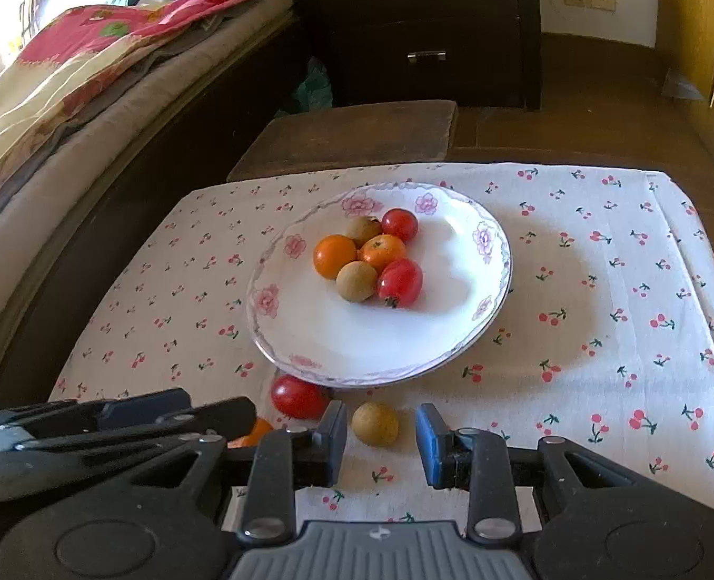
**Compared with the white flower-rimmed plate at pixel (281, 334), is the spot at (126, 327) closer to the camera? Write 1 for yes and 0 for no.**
0

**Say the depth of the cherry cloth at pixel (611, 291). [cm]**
The depth is 23.3 centimeters.

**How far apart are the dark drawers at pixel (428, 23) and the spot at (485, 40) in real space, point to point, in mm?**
Estimated: 138 millimeters.

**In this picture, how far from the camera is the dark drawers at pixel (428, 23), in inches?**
Roughly 29.5 inches.

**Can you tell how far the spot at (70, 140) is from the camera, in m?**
Roughly 0.357 meters.

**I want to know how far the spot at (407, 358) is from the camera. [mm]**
It's roughly 235 millimeters from the lens.

